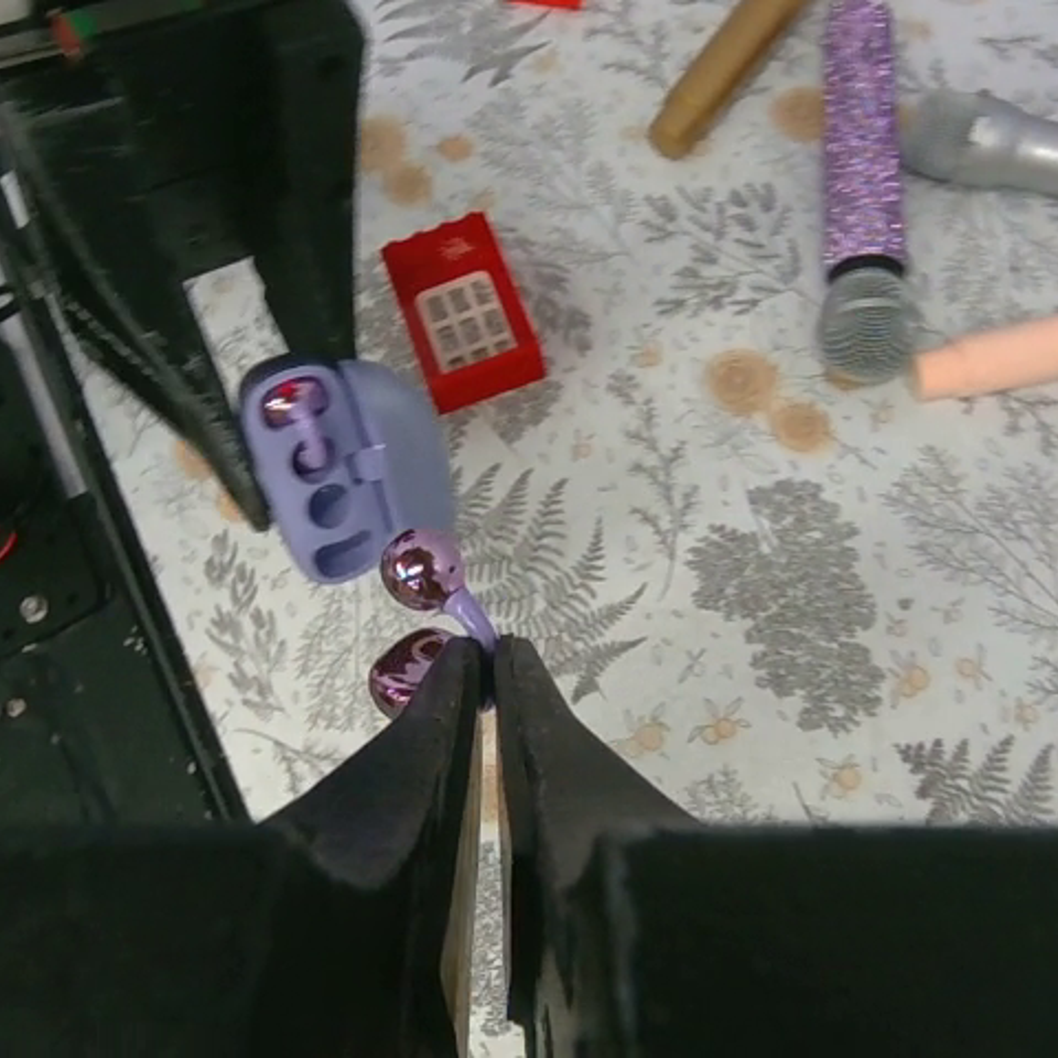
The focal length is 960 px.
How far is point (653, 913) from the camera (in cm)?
3.2
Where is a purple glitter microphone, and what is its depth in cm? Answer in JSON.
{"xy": [865, 329], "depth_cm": 47.2}
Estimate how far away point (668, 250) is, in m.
0.551
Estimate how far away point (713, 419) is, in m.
0.515
